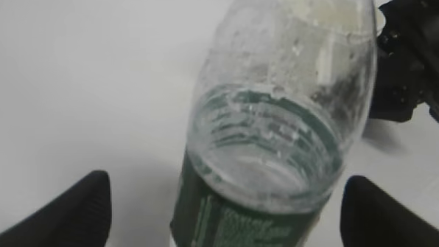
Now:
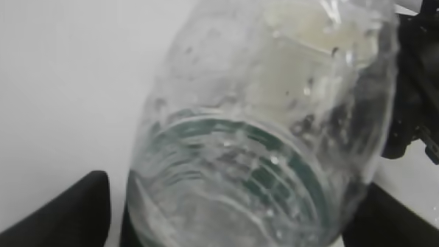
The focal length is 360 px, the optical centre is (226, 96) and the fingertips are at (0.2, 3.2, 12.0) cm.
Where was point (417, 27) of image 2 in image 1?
[418, 2]
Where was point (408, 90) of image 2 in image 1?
[410, 58]
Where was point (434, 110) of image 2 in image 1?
[435, 74]
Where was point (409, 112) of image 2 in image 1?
[413, 78]
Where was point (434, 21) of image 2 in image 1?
out of view
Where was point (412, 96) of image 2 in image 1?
[414, 63]
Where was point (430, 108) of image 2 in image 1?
[431, 73]
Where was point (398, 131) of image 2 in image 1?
[404, 96]
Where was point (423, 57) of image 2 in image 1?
[424, 29]
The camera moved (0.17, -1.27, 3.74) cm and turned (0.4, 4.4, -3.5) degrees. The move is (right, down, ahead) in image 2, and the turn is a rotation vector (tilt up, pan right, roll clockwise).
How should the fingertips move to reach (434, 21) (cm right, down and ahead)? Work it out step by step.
In image 1: out of view, so can't triangulate
Estimated depth ≈ 27.0 cm
Right of the camera ≈ 15.4 cm
Down from the camera ≈ -5.6 cm
Offset = (right, down, depth) - fingertips = (15.4, -5.6, 27.0) - (0.2, 3.2, 12.0) = (15.2, -8.8, 15.0) cm
Would the fingertips close on that exact spot? no
